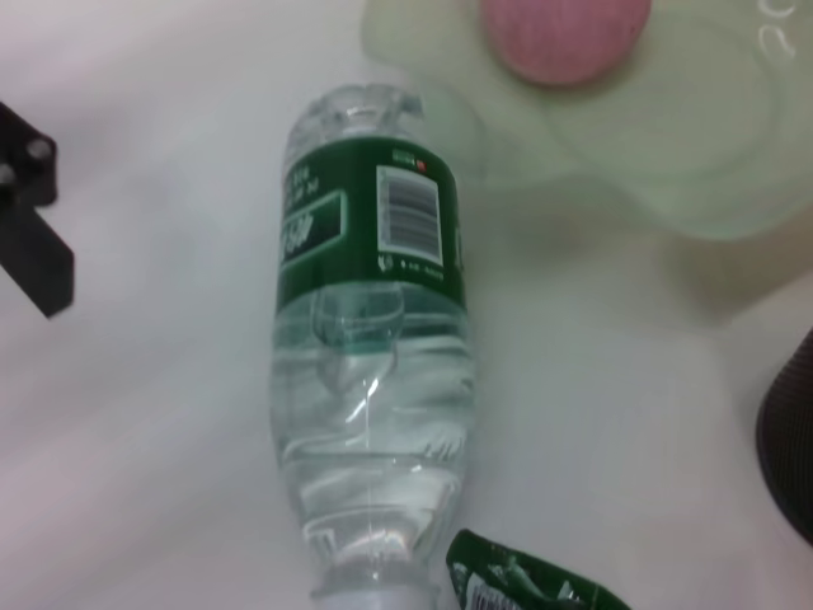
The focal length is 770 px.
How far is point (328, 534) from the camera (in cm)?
19.6
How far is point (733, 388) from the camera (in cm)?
24.9
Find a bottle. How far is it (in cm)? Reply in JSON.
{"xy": [374, 367], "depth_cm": 20.5}
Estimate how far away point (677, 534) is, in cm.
22.8
